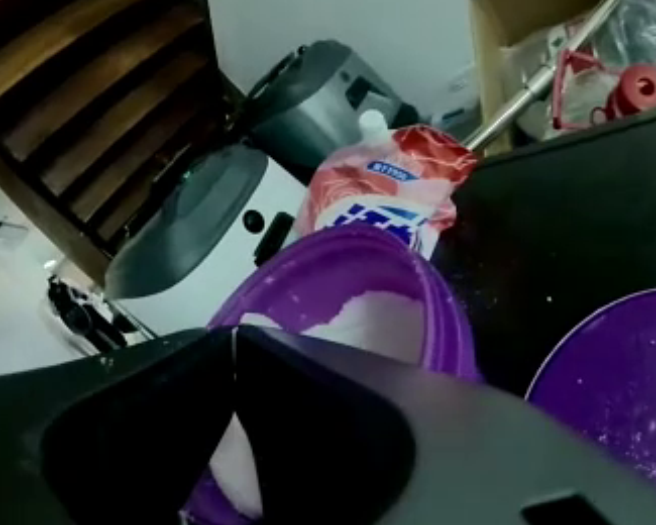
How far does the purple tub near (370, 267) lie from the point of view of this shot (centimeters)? 20.8 cm
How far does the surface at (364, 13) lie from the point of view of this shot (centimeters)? 97.4 cm
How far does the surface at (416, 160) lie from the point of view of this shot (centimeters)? 27.9 cm
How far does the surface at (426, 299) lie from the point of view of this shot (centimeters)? 12.1 cm
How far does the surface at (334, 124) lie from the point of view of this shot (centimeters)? 96.8 cm
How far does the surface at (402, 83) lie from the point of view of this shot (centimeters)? 121.1 cm
